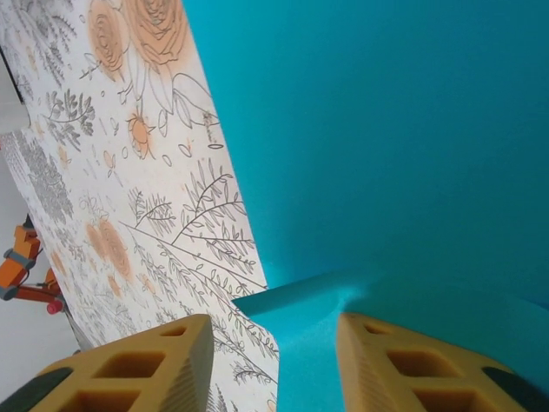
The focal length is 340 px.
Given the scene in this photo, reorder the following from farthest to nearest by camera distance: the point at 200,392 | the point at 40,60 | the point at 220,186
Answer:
the point at 40,60 > the point at 220,186 > the point at 200,392

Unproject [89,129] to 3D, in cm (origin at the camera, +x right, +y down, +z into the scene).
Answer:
(-10.0, -4.1, 18.3)

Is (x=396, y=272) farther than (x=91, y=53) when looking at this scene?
No

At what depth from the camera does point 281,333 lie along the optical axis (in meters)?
0.100

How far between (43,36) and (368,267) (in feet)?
0.680

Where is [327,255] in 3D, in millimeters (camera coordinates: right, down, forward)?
(14, 13, 87)

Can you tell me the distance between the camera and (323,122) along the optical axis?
0.074 metres

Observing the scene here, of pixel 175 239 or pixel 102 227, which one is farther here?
pixel 102 227

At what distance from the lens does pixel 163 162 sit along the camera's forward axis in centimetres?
13.5

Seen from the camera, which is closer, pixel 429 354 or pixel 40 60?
pixel 429 354

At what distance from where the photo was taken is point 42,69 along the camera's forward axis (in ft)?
0.673

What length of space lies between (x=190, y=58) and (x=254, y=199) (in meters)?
0.045

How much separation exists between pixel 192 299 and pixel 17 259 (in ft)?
1.811

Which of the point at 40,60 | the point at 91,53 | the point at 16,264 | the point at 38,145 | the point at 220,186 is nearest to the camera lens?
the point at 220,186

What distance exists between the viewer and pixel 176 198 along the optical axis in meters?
0.138

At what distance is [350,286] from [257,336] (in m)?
0.061

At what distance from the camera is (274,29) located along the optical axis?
0.244ft

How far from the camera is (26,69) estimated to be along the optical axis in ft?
0.758

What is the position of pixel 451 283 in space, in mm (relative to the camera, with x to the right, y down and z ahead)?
(34, 15, 66)

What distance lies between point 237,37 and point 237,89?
1.2 centimetres

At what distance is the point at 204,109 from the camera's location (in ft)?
0.340

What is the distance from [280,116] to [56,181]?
0.279 m

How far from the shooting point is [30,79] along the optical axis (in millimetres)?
230
